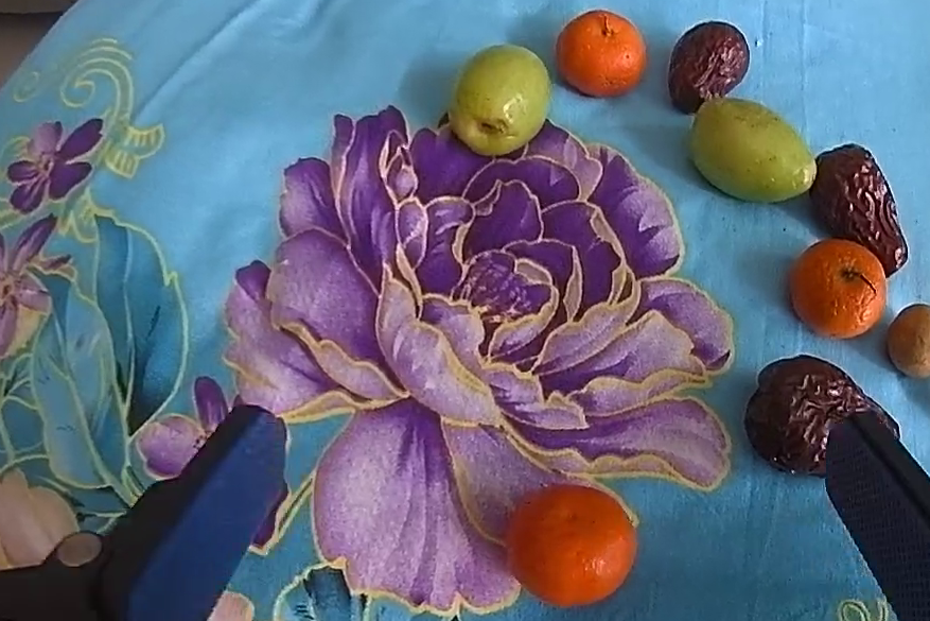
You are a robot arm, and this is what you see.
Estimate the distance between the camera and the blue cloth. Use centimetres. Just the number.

23.7

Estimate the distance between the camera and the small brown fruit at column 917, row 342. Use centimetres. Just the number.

19.8

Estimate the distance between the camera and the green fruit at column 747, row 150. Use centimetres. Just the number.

23.5

